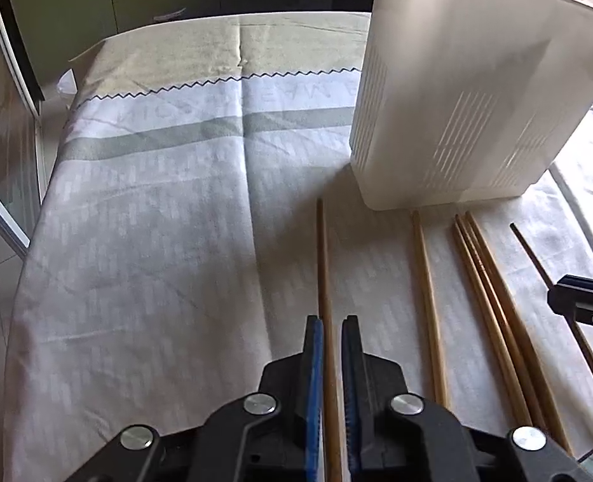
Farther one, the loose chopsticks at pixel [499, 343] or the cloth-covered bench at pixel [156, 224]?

The cloth-covered bench lies farther out.

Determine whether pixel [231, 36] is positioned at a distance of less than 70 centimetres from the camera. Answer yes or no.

yes

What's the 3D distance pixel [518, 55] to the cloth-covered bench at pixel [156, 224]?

~21.7 centimetres

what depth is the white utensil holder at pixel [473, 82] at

15.4 centimetres from the camera.

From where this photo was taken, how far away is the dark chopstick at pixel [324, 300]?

20.2 centimetres.

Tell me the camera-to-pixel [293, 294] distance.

It's roughly 20.9 centimetres from the lens.

